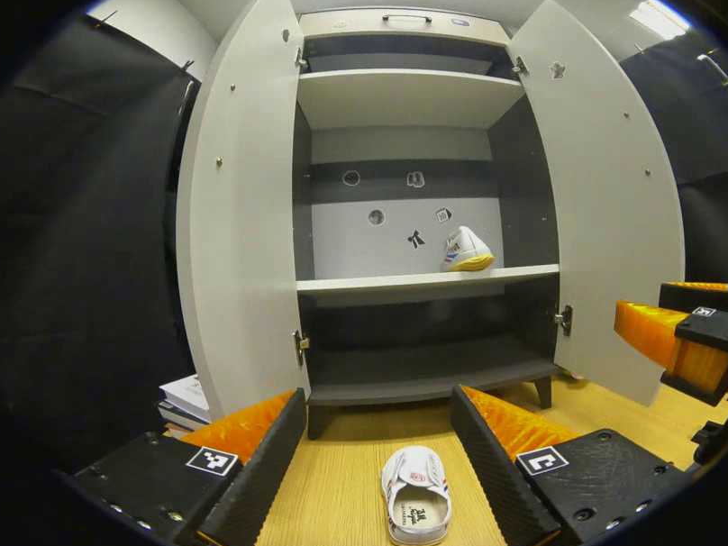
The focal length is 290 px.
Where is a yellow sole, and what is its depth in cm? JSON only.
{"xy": [483, 260], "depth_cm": 40.1}
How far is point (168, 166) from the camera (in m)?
0.651
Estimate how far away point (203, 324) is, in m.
0.174
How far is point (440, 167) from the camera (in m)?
0.666
